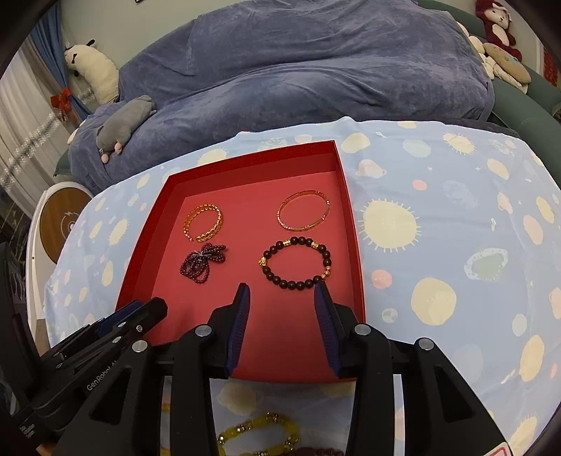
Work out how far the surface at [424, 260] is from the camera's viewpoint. 0.176 meters.
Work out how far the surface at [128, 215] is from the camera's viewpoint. 0.355 meters.
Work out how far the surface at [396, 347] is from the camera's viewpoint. 0.072 meters.
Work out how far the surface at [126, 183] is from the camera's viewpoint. 0.451 meters.
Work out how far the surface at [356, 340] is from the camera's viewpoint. 0.073 meters.
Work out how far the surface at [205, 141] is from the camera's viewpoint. 0.771 meters.
